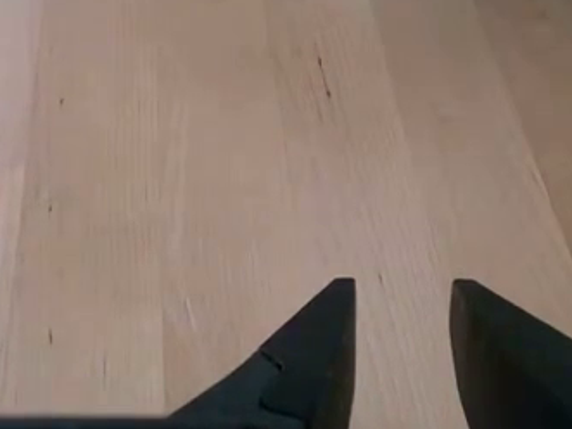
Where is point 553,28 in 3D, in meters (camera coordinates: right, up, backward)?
(0.121, 0.084, -0.241)

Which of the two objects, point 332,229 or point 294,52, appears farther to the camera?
point 294,52

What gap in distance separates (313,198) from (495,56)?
106 mm

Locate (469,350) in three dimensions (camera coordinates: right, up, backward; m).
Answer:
(0.030, -0.022, -0.089)

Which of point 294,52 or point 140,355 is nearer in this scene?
point 140,355

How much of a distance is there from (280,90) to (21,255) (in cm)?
11.1

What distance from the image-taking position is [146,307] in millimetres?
188

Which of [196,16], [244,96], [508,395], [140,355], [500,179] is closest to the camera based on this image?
[508,395]

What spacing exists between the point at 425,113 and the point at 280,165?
0.205 ft

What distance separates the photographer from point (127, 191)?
210 millimetres

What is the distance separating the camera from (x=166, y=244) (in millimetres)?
198

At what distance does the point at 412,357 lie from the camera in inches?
6.90

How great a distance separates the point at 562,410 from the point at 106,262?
0.16 meters

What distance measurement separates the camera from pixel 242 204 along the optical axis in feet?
0.67

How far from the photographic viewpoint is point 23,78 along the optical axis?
23.6 centimetres

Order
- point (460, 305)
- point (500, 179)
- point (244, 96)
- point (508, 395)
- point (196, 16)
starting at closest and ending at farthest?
point (508, 395), point (460, 305), point (500, 179), point (244, 96), point (196, 16)

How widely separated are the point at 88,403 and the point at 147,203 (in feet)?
0.23

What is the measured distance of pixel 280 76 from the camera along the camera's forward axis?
0.23 m

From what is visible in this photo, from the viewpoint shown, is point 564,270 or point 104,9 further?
point 104,9

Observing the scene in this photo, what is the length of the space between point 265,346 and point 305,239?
12.2 cm

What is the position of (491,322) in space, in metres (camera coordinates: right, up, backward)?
(0.031, -0.016, -0.082)

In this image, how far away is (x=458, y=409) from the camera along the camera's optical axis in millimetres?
167

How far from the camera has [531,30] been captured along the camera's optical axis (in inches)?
9.48
